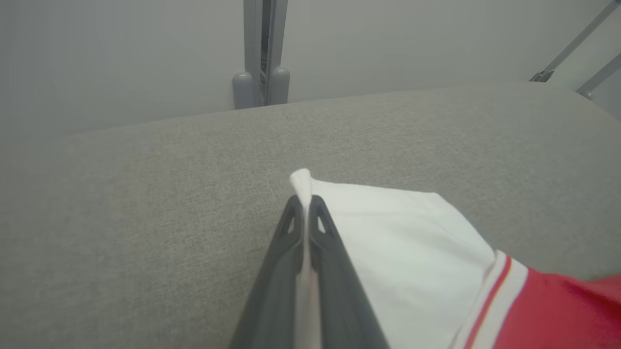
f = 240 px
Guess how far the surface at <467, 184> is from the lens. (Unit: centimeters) 19.0cm
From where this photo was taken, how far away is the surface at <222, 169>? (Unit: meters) 0.155m
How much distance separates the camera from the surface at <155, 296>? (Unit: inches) 4.2in
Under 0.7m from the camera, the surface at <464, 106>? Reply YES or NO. YES
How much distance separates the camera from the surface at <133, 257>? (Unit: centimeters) 11.4cm
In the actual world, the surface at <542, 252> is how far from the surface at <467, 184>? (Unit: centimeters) 7.0cm
